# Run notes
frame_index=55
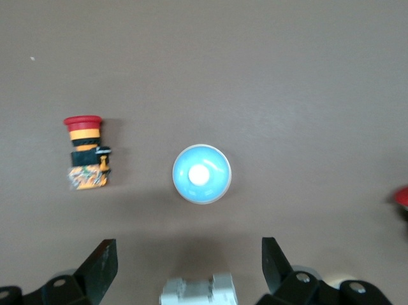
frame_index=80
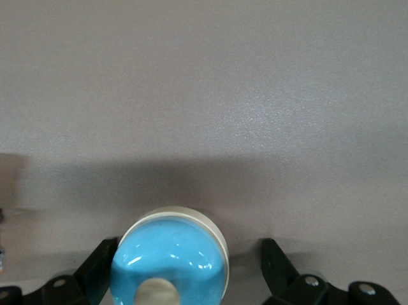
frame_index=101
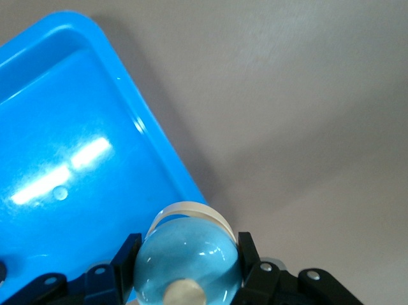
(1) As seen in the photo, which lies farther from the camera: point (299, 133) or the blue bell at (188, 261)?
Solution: Point (299, 133).
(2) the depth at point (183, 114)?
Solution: 9.7 in.
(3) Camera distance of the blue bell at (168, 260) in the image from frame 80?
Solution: 4.5 in.
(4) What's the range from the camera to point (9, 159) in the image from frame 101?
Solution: 10.1 in.
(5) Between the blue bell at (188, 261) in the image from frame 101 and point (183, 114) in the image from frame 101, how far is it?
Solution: 6.3 in.
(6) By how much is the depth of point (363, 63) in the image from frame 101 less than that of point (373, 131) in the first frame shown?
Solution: 1.5 in.
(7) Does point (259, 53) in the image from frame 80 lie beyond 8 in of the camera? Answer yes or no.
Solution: No.
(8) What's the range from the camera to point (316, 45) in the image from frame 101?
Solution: 9.2 in.
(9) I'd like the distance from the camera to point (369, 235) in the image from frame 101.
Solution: 10.4 in.
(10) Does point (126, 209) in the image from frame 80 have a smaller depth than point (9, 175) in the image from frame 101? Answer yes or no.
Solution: Yes.
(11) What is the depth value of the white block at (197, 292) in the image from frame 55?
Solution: 10.0 in.
